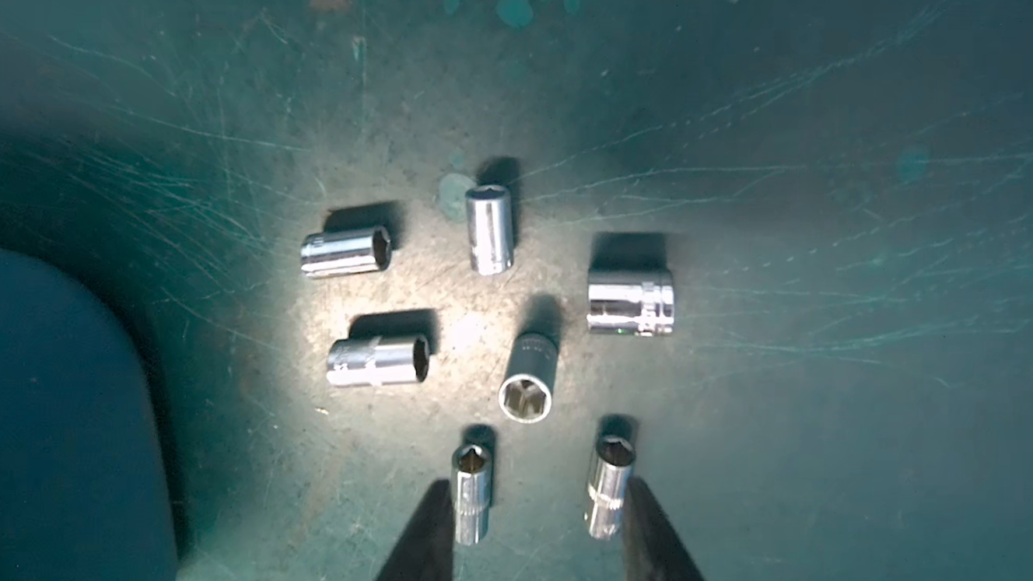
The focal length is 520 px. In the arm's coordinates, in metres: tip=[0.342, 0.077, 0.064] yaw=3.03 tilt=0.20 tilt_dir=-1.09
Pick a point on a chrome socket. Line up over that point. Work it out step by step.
Chrome socket: pixel (366, 362)
Going straight down, the gripper lands at: (561, 384)
Error right in the image ≈ -0.054 m
Error up in the image ≈ 0.002 m
Image right, in the arm's axes = (cos(yaw), sin(yaw)) = (cos(3.03), sin(3.03)) = (-0.994, 0.111)
Image up, in the arm's axes = (-sin(yaw), cos(yaw)) = (-0.111, -0.994)
Move = error right × image right + error up × image up = -0.054 × (-0.994, 0.111) + 0.002 × (-0.111, -0.994) = (0.053, -0.008) m
Target = tip + move = (0.342, 0.077) + (0.053, -0.008) = (0.395, 0.069) m
Length of the move = √(0.053² + (-0.008)²) = 0.054 m
Already lined up (within 0.02 m)? 0.054 ≥ 0.02, so no
